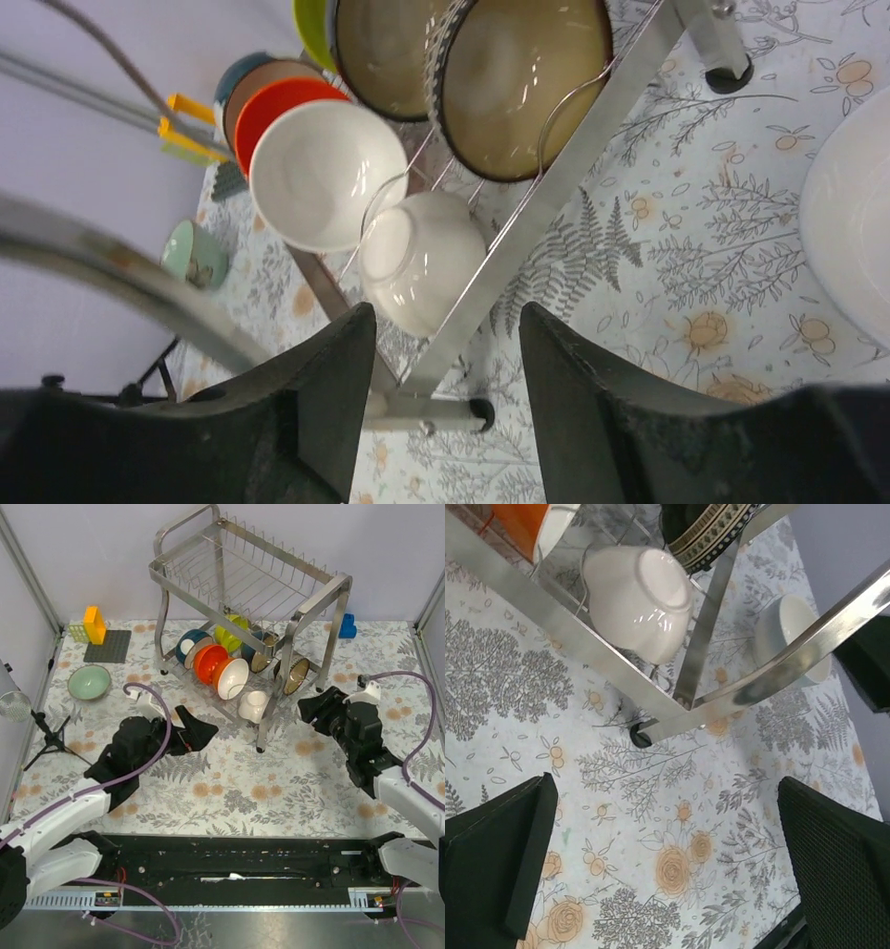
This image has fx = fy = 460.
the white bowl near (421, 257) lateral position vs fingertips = left: 16 millimeters
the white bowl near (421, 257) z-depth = 269 millimeters
